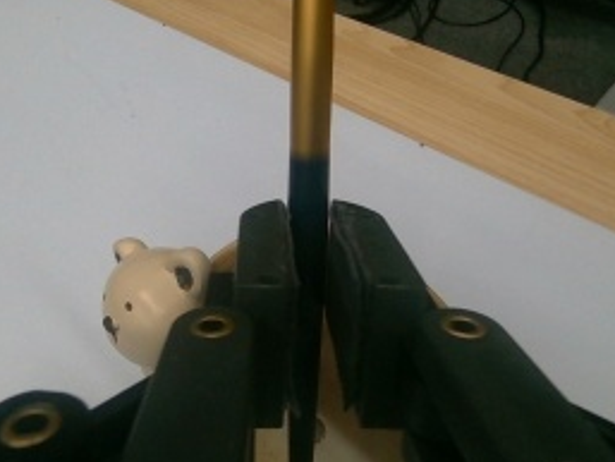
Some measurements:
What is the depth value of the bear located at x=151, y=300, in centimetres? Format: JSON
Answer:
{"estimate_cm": 10.4}
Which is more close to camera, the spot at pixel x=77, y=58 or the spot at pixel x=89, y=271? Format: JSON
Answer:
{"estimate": "spot at pixel x=89, y=271"}
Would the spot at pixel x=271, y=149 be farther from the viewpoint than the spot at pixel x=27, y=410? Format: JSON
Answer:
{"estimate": true}
